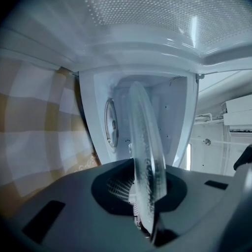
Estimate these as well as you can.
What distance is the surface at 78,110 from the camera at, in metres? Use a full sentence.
Measured from the camera, the surface at 78,110 is 0.121 m away.

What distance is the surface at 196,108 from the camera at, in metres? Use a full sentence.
Measured from the camera, the surface at 196,108 is 0.118 m away.

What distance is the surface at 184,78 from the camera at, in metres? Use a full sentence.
Measured from the camera, the surface at 184,78 is 0.103 m away.

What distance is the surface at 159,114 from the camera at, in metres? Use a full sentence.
Measured from the camera, the surface at 159,114 is 0.283 m away.

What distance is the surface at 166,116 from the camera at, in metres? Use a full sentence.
Measured from the camera, the surface at 166,116 is 0.223 m away.

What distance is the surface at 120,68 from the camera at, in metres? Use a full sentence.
Measured from the camera, the surface at 120,68 is 0.101 m away.

